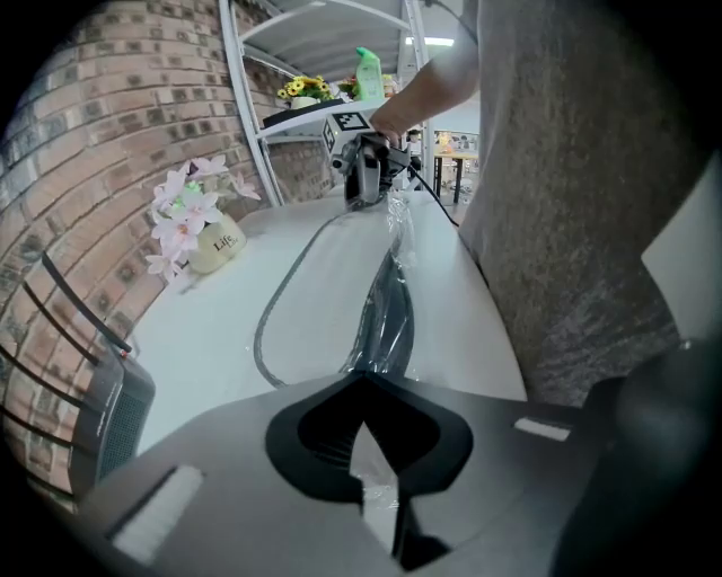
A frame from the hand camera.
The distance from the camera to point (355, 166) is 10.5 in.
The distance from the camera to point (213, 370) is 5.2 in.
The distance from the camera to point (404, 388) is 3.1 in.
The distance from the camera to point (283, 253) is 10.6 in.
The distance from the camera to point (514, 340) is 4.4 in.
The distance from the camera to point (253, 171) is 20.4 in.
